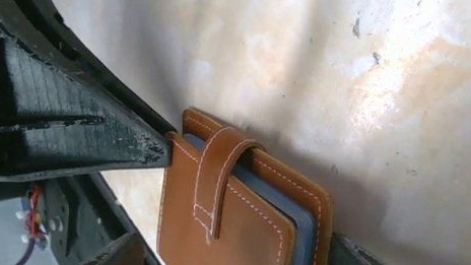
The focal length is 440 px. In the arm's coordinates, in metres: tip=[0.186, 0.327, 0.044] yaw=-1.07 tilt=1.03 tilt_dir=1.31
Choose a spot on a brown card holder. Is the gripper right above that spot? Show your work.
Brown card holder: at (225, 235)
Where the gripper would land: (254, 236)
Offset right in the image ≈ -0.017 m
Offset up in the image ≈ -0.004 m
Image right, in the arm's axes = (cos(yaw), sin(yaw)) = (cos(-1.07), sin(-1.07)) = (0.480, -0.877)
Image up, in the arm's axes = (-sin(yaw), cos(yaw)) = (0.877, 0.480)
Move = offset right × image right + offset up × image up = -0.017 × (0.480, -0.877) + (-0.004) × (0.877, 0.480) = (-0.012, 0.013) m
New position = tip + move = (0.186, 0.327) + (-0.012, 0.013) = (0.174, 0.340) m
Length of the move = √((-0.012)² + 0.013²) = 0.018 m
Lined up (within 0.02 m)? 0.018 < 0.02, so yes
